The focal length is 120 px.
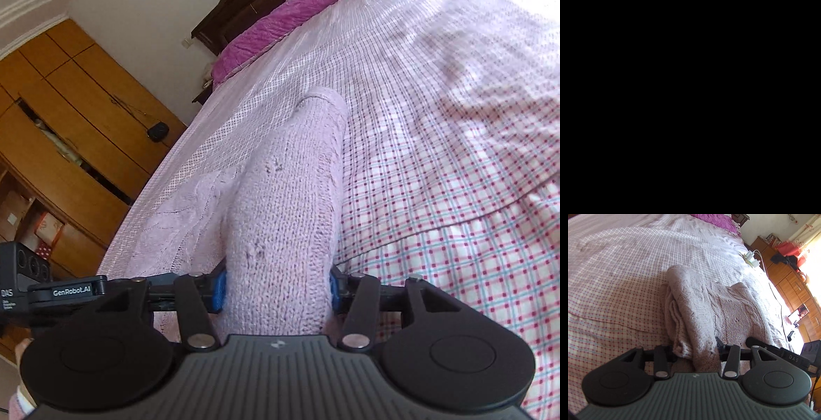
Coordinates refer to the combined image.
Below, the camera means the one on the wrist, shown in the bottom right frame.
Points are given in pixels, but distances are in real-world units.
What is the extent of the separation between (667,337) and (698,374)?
0.372 feet

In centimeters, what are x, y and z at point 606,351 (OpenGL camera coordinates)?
(-11.2, -4.9, -11.0)

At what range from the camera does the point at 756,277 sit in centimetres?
62.7

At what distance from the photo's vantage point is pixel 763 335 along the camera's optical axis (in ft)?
0.633

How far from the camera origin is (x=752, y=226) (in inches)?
67.23

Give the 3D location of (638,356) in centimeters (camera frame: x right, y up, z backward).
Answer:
(-4.4, -3.3, -7.7)

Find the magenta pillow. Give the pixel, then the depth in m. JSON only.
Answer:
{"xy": [714, 220], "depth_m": 1.185}

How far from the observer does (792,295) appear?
4.206 feet

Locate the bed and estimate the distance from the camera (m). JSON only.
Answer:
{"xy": [615, 277], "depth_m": 0.172}

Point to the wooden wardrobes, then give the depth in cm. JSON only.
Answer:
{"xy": [792, 283], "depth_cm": 127.6}

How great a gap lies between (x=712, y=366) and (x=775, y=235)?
3.063 m

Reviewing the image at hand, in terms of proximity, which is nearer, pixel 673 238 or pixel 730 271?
pixel 673 238

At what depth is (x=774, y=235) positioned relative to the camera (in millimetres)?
1740

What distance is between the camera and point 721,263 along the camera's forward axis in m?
0.437

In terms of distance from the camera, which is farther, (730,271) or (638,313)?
(730,271)

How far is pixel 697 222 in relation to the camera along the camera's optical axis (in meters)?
0.863

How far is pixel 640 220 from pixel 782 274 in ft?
6.369

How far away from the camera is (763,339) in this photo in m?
0.190

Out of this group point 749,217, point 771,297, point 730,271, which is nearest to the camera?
point 730,271

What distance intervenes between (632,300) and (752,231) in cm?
263.1
